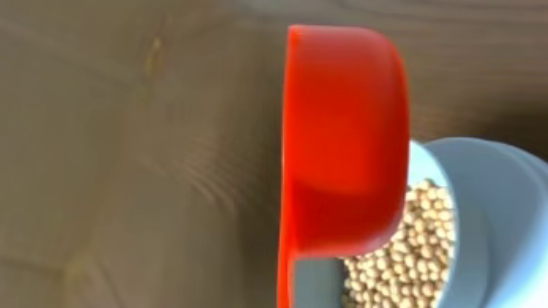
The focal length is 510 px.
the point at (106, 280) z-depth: 80.0 centimetres
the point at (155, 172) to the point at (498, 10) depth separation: 43.0 centimetres
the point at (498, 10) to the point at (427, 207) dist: 15.5 centimetres
